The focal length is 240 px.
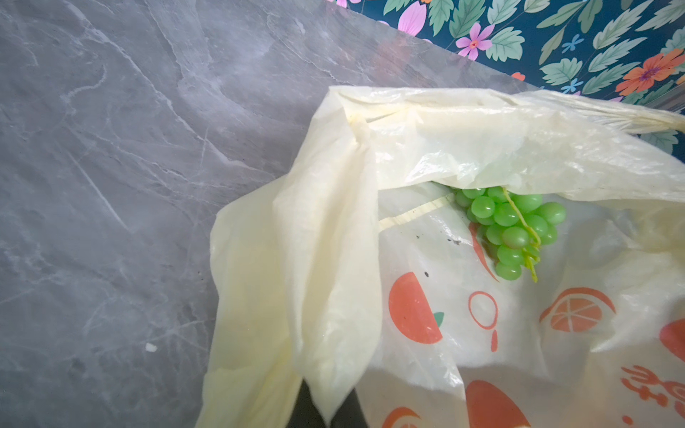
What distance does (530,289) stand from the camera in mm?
224

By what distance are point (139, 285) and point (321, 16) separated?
34.6 centimetres

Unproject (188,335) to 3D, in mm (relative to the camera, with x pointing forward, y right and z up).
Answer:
(139, -83, -66)

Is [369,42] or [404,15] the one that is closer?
[369,42]

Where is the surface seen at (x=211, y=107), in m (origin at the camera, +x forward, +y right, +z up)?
(0.205, -0.102, 0.085)

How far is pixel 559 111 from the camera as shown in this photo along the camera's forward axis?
0.466 feet

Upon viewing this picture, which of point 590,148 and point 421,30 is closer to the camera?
point 590,148

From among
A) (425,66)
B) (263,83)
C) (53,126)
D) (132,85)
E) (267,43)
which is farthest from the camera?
(425,66)

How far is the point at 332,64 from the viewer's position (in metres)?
0.28

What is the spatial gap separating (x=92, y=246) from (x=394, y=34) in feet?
1.37

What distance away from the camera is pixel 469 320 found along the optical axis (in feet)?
0.65

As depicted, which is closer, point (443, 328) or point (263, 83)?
point (443, 328)

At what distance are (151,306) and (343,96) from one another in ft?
0.51

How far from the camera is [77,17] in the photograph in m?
0.20

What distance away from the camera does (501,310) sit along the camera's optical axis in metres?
0.21

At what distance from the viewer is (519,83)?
443 mm

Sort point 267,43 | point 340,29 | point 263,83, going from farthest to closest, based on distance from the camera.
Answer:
point 340,29 > point 267,43 > point 263,83

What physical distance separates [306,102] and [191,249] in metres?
0.17

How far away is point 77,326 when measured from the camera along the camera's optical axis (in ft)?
0.41

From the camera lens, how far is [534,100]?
5.60 inches

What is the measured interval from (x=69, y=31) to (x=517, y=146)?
0.35m

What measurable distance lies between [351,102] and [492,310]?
0.668ft

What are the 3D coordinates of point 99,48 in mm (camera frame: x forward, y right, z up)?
(195, -188, 127)
